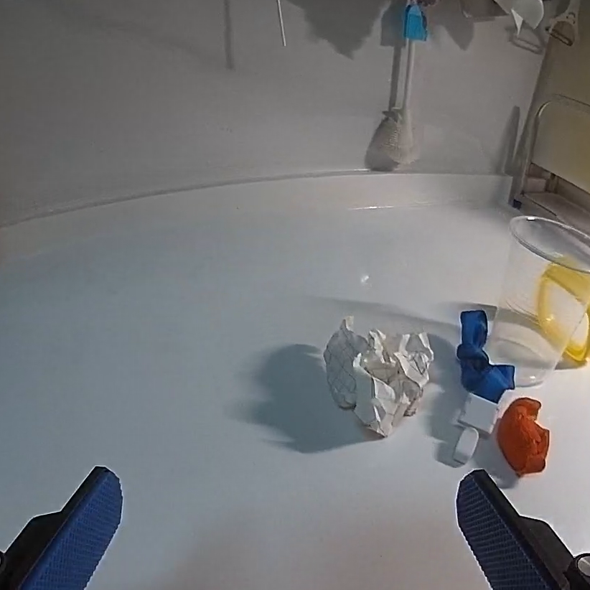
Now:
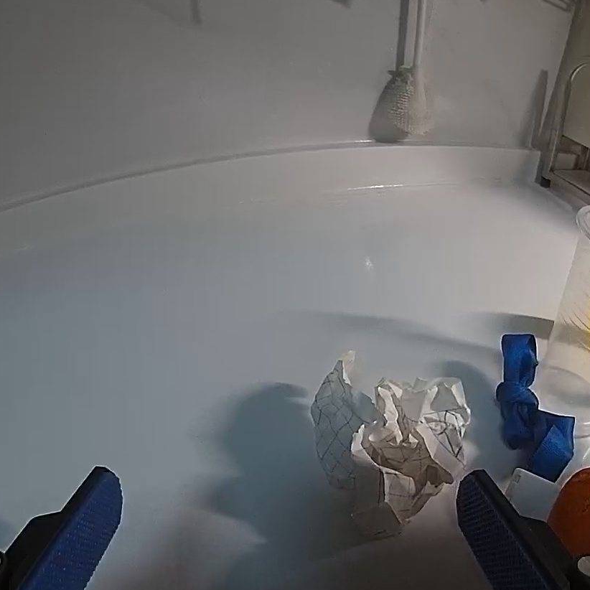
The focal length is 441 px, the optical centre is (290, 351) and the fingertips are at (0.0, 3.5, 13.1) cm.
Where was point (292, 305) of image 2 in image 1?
[303, 292]
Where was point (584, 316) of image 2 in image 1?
[529, 302]
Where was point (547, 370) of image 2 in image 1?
[500, 342]
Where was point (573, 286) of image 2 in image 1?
[513, 277]
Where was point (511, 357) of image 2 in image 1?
[467, 326]
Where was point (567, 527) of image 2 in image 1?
[506, 433]
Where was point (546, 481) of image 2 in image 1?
[489, 402]
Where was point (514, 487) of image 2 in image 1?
[466, 409]
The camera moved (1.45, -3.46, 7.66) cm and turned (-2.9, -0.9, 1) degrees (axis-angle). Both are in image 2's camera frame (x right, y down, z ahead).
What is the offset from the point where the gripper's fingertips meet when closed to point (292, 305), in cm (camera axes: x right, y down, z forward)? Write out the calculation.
In image 1: (303, 292)
Lens distortion: small
Corrected for the turn = (303, 292) rotated by (2.9, 0.9, -1) degrees = (309, 269)
Parallax in y = 269 - 305 = -36 px
Pixels from centre = 269 - 351 = -82 px
Depth = (focal length · move down - pixels from centre · move ahead) / parallax = (441 · (-3.46) - (-82) · 7.66) / (-36) = (-1525.86 - (-628.12)) / (-36) = -897.74 / (-36) = 24.9 cm
Right of the camera = (x - centre x) · depth / focal length = (292 - 290) · 24.9 / 441 = 0.1 cm
Down from the camera = (y - centre y) · depth / focal length = (305 - 351) · 24.9 / 441 = -2.6 cm
From the fingertips = (right, down, depth) - fingertips = (0.1, -2.6, 24.9) - (0.0, 3.5, 13.1) = (0.1, -6.1, 11.8) cm
Between the fingers? no
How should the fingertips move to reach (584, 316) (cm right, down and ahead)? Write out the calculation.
In image 1: (529, 302)
Lens distortion: too large to triangulate
Depth ≈ 14.6 cm
Right of the camera ≈ 11.7 cm
Down from the camera ≈ -1.4 cm
From the fingertips = (right, down, depth) - fingertips = (11.7, -1.4, 14.6) - (0.0, 3.5, 13.1) = (11.7, -4.9, 1.5) cm
Between the fingers? no
